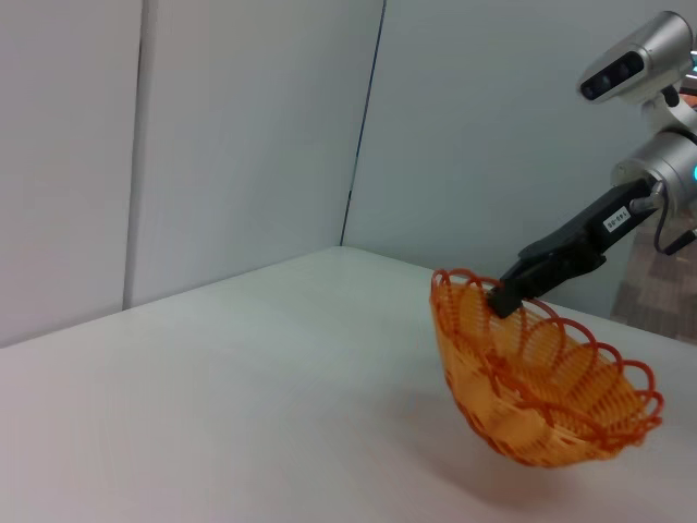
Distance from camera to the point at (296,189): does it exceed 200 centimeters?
No
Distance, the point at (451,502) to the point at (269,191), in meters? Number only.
0.42
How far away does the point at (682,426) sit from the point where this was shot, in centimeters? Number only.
53
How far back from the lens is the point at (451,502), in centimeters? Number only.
38
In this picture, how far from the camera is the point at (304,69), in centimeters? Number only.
70
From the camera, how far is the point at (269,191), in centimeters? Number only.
71
